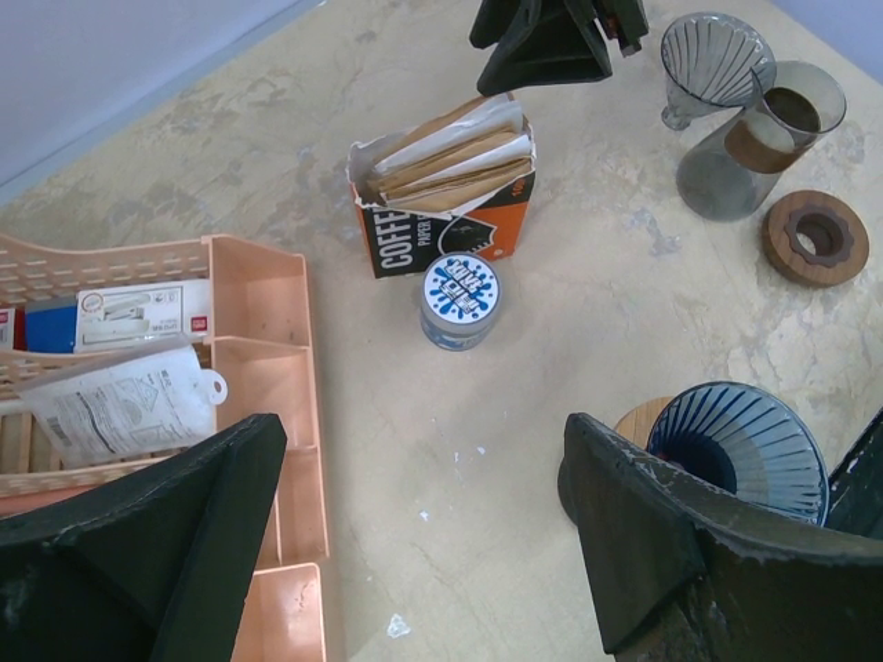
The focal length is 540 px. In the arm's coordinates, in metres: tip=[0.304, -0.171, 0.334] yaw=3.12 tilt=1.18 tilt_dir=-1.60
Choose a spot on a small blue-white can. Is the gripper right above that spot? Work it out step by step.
Small blue-white can: at (461, 286)
Where the gripper would land: (422, 494)
Offset right in the image ≈ 0.030 m
Offset up in the image ≈ 0.156 m
Image right, in the arm's axes = (cos(yaw), sin(yaw)) = (cos(3.12), sin(3.12)) = (-1.000, 0.022)
Image up, in the arm's axes = (-sin(yaw), cos(yaw)) = (-0.022, -1.000)
Move = offset right × image right + offset up × image up = 0.030 × (-1.000, 0.022) + 0.156 × (-0.022, -1.000) = (-0.033, -0.155) m
Target = tip + move = (0.304, -0.171) + (-0.033, -0.155) = (0.271, -0.326) m
Distance to move = √((-0.033)² + (-0.155)²) = 0.158 m
Lined up (within 0.02 m)? 0.158 ≥ 0.02, so no
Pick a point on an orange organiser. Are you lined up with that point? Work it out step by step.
Orange organiser: at (258, 344)
Where the gripper would land: (422, 494)
Offset right in the image ≈ -0.125 m
Offset up in the image ≈ 0.105 m
Image right, in the arm's axes = (cos(yaw), sin(yaw)) = (cos(3.12), sin(3.12)) = (-1.000, 0.022)
Image up, in the arm's axes = (-sin(yaw), cos(yaw)) = (-0.022, -1.000)
Move = offset right × image right + offset up × image up = -0.125 × (-1.000, 0.022) + 0.105 × (-0.022, -1.000) = (0.123, -0.108) m
Target = tip + move = (0.304, -0.171) + (0.123, -0.108) = (0.427, -0.279) m
Distance to move = √(0.123² + (-0.108)²) = 0.164 m
Lined up (within 0.02 m)? 0.164 ≥ 0.02, so no
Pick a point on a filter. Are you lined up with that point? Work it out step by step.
Filter: at (727, 433)
Where the gripper would land: (422, 494)
Offset right in the image ≈ 0.180 m
Offset up in the image ≈ 0.025 m
Image right, in the arm's axes = (cos(yaw), sin(yaw)) = (cos(3.12), sin(3.12)) = (-1.000, 0.022)
Image up, in the arm's axes = (-sin(yaw), cos(yaw)) = (-0.022, -1.000)
Move = offset right × image right + offset up × image up = 0.180 × (-1.000, 0.022) + 0.025 × (-0.022, -1.000) = (-0.181, -0.021) m
Target = tip + move = (0.304, -0.171) + (-0.181, -0.021) = (0.123, -0.192) m
Distance to move = √((-0.181)² + (-0.021)²) = 0.182 m
Lined up (within 0.02 m)? 0.182 ≥ 0.02, so no
